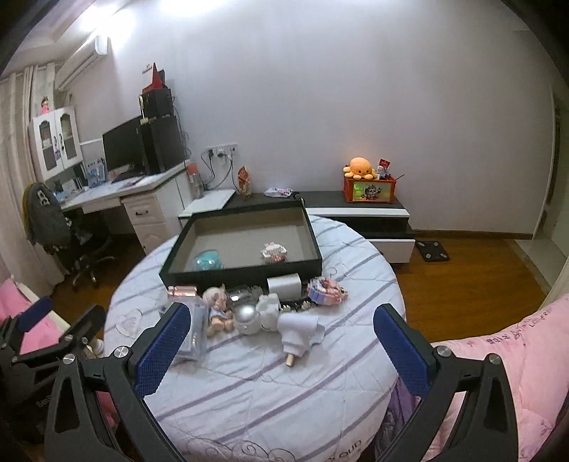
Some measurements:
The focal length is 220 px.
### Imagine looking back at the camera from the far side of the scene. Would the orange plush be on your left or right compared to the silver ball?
Left.

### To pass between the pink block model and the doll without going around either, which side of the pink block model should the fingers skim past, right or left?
Left.

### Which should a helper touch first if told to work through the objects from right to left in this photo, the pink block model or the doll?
The pink block model.

